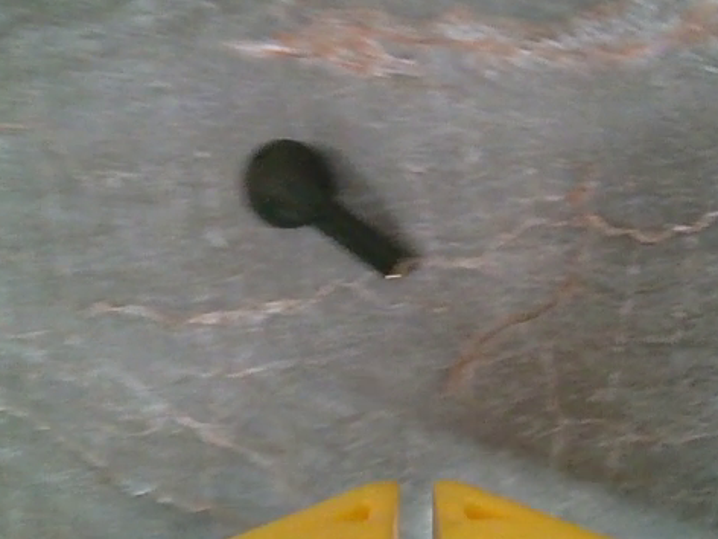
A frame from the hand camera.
- lateral delta fingertips to the black earbud located at (321,204)
(Unit: mm)
- left: 16 mm
- What distance along the pointing axis separates the jaws from the black earbud located at (321,204)?
A. 52 mm
B. 29 mm
C. 92 mm
- B.
